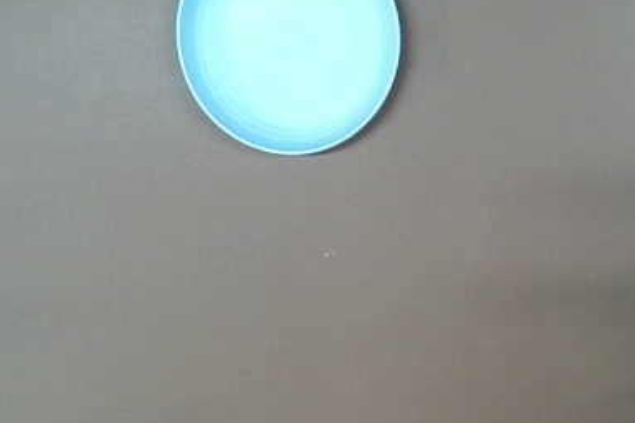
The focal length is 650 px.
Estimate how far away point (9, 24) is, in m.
0.595
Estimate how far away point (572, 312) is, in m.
0.649
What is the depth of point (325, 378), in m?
0.679
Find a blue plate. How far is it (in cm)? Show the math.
Location: (289, 40)
Edges: (177, 35), (399, 35)
Size in the image = 399 − 177 = 222 px
Actual size ≈ 19.8 cm
Depth = focal length × actual size ÷ size in the image = 650 × 19.8 ÷ 222 = 58.0 cm
